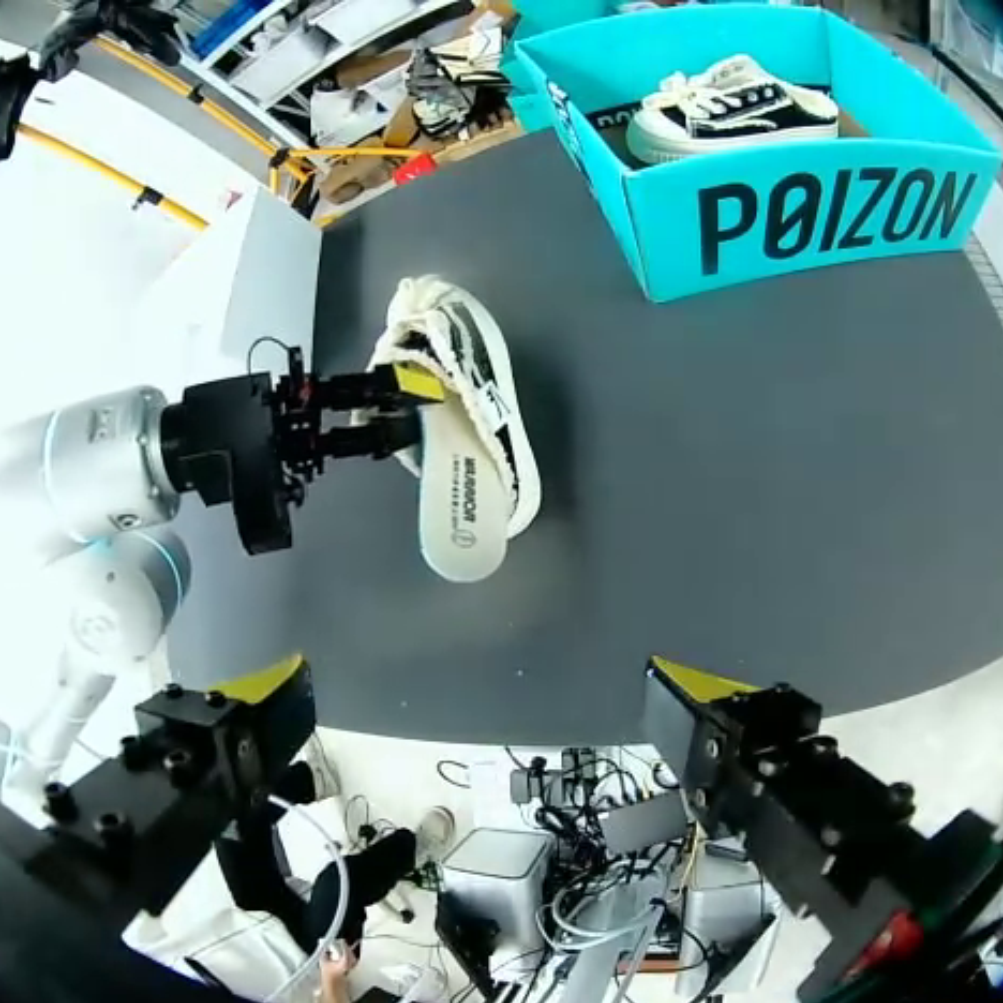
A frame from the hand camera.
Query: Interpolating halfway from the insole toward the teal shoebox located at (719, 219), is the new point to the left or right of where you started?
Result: Right.
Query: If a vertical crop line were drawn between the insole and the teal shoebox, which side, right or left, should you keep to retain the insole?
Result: Left.
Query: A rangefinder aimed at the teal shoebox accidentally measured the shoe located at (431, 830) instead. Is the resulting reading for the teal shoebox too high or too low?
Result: Too high.
